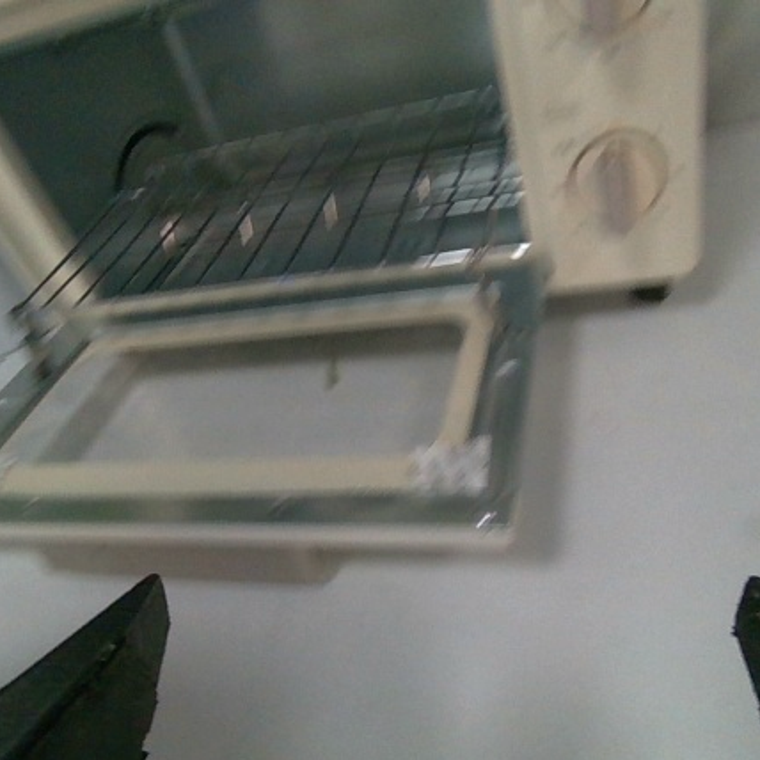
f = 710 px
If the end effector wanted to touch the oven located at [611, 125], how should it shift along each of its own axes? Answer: right by 0.079 m / up by 0.037 m / forward by 0.217 m
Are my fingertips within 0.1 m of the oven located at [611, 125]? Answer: no
